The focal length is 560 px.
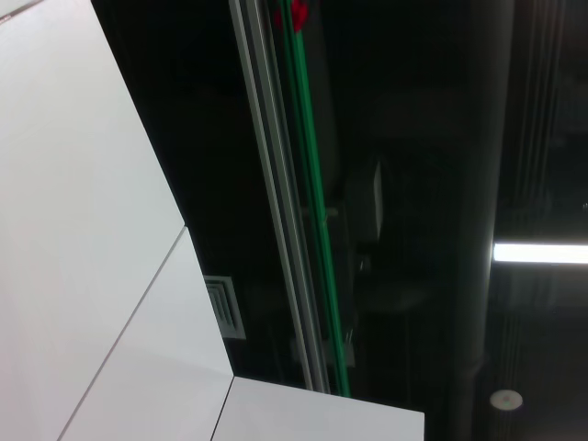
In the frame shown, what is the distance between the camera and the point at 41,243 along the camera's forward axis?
61.0 cm

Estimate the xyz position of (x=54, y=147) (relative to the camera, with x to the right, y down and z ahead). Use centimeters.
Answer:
(-25.9, -8.4, 62.7)

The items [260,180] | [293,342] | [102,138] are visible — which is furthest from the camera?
[293,342]

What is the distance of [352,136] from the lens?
2.536m

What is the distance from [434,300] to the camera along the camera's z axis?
9.846 feet

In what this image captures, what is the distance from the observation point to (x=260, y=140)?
2357 millimetres

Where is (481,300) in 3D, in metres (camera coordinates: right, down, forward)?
(1.009, 0.406, 2.933)

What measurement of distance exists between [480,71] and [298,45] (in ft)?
2.450

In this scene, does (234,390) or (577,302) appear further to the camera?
(577,302)

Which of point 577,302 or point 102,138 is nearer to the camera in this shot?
point 102,138

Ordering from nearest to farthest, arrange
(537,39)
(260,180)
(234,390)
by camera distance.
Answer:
1. (234,390)
2. (537,39)
3. (260,180)

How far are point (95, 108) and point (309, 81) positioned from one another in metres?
1.780

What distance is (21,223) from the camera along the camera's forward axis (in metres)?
0.582

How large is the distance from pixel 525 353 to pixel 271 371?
1.418 m

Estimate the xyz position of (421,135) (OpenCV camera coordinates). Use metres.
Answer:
(0.588, -0.388, 2.480)

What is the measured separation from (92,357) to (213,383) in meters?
0.397

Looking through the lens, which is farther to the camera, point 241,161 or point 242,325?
point 242,325

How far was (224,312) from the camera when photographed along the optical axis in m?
3.092

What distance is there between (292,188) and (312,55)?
0.573 m

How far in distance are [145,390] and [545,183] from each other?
2224 mm

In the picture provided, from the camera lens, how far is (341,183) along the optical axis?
8.686 feet

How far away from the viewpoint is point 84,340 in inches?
26.84

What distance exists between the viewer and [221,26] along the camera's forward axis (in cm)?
223.3
